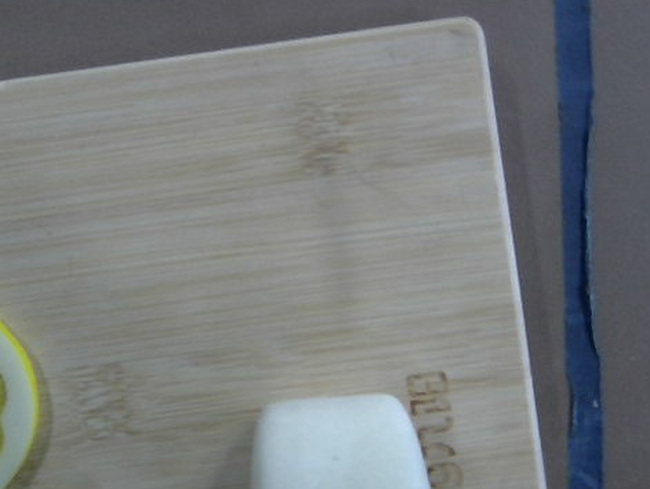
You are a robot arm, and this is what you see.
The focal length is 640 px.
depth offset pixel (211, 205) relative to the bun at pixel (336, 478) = 2.8 cm
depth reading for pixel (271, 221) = 15.9 cm
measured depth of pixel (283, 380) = 15.9 cm
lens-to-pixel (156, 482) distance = 15.8 cm
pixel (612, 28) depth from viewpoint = 17.6 cm
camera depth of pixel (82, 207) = 15.6 cm
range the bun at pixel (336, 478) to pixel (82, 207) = 8.8 cm
